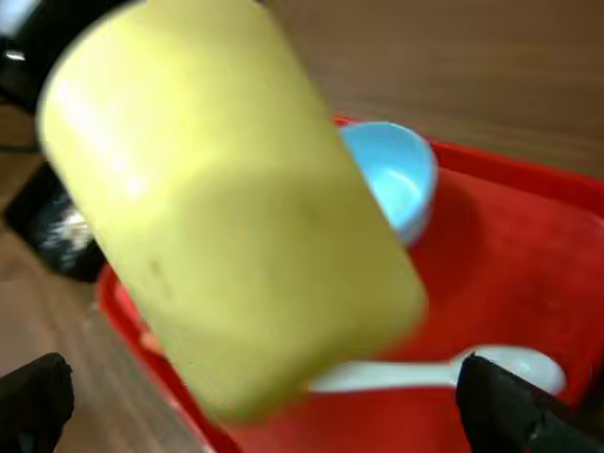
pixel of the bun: not in view
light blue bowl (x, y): (394, 176)
